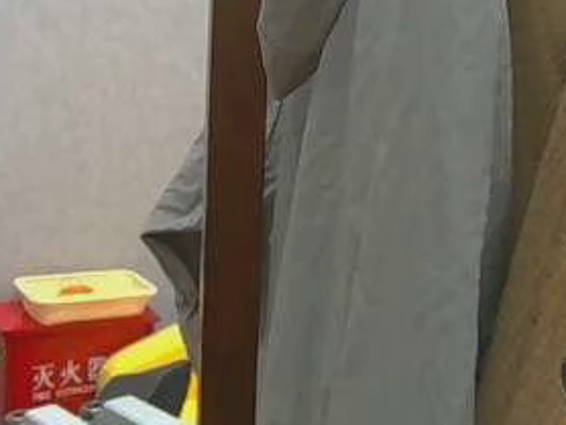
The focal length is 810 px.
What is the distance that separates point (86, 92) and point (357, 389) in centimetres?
176.7

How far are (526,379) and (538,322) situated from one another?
2.3 centimetres

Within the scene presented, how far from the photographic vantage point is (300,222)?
1.421ft

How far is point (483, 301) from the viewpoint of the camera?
326 mm

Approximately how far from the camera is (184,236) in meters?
0.69

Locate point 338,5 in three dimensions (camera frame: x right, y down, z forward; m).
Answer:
(0.030, -0.108, 0.416)

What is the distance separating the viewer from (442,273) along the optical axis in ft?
0.89

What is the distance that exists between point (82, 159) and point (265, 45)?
1.60 m

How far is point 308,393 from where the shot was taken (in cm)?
40.8

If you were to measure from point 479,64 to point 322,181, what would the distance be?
0.489 feet

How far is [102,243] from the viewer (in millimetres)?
2032

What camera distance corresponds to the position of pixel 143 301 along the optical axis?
186.9 cm

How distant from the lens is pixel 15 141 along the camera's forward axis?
6.234 ft

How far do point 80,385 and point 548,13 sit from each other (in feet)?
5.38

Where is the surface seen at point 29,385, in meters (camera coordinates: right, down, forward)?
(-0.539, 0.370, 1.770)

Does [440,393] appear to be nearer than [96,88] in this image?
Yes

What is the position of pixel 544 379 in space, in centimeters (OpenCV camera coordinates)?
(10.1, 6.5, 30.7)

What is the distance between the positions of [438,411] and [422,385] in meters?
0.01

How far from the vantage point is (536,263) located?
313mm

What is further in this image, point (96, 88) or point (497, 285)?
point (96, 88)
